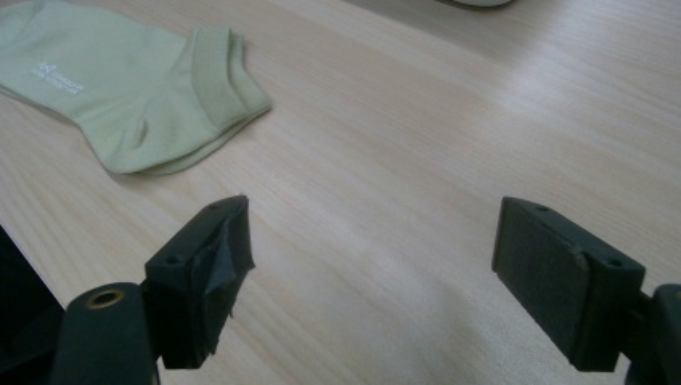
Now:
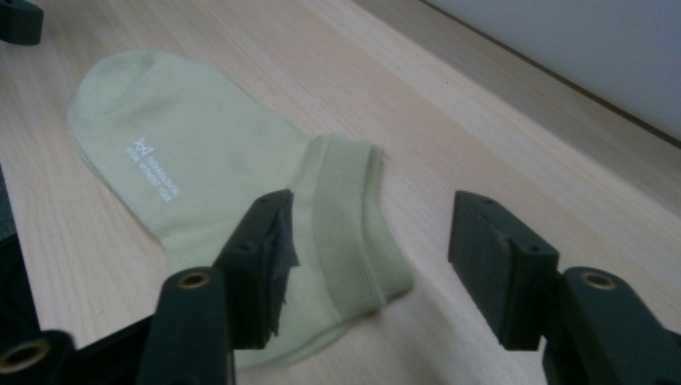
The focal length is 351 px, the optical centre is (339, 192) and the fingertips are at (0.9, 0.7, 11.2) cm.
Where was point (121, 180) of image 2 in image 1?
[31, 90]
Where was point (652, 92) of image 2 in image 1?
out of view
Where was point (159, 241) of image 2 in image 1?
[73, 122]
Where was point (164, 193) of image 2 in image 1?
[71, 89]
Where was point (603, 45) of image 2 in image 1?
out of view
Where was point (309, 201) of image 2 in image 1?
[189, 72]
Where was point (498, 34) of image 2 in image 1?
out of view
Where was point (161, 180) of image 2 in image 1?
[66, 84]
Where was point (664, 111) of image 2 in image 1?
out of view
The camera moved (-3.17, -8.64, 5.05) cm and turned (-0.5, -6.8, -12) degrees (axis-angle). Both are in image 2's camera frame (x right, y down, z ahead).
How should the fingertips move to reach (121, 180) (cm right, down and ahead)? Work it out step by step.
Same point in image 1: (31, 90)
Lens distortion: small
With the camera's turn undone = (31, 90) rotated by (0.5, 6.8, 12) degrees = (122, 43)
Parallax in y = 43 − 180 = -137 px
Pixels from centre = 43 − 192 = -149 px
Depth = (focal length × move down − pixels from centre × move ahead) / parallax = (351 × (-8.64) − (-149) × 5.05) / (-137) = (-3032.64 − (-752.45)) / (-137) = -2280.19 / (-137) = 16.6 cm
Right of the camera ≈ -10.5 cm
Down from the camera ≈ -0.6 cm
From the fingertips = (right, down, depth) − fingertips = (-10.5, -0.6, 16.6) − (0.9, 0.7, 11.2) = (-11.4, -1.3, 5.4) cm
Between the fingers? no
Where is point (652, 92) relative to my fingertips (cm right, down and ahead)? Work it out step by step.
Same point in image 1: out of view, so can't triangulate
Depth ≈ 14.5 cm
Right of the camera ≈ 13.1 cm
Down from the camera ≈ -4.2 cm
From the fingertips = (right, down, depth) − fingertips = (13.1, -4.2, 14.5) − (0.9, 0.7, 11.2) = (12.2, -4.9, 3.3) cm
Between the fingers? no
